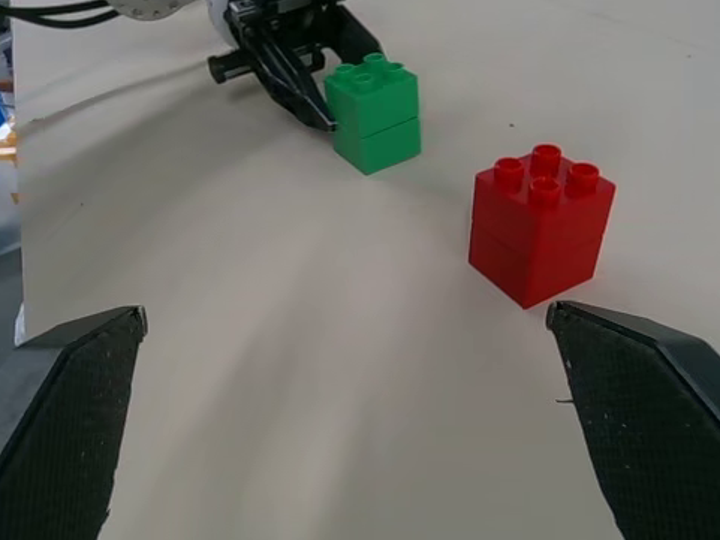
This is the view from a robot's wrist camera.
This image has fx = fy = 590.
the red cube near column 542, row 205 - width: 4.1 cm
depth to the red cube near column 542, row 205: 17.6 cm
